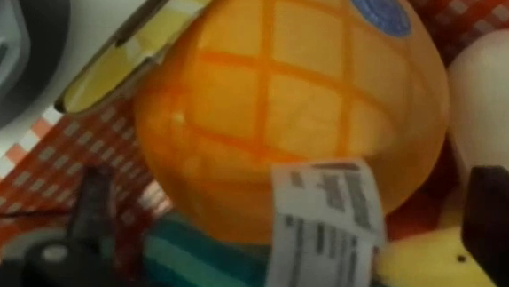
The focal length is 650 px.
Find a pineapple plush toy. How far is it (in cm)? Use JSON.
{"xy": [293, 86], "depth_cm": 14.7}
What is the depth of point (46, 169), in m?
0.20
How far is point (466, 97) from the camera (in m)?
0.19
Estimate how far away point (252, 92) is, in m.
0.15
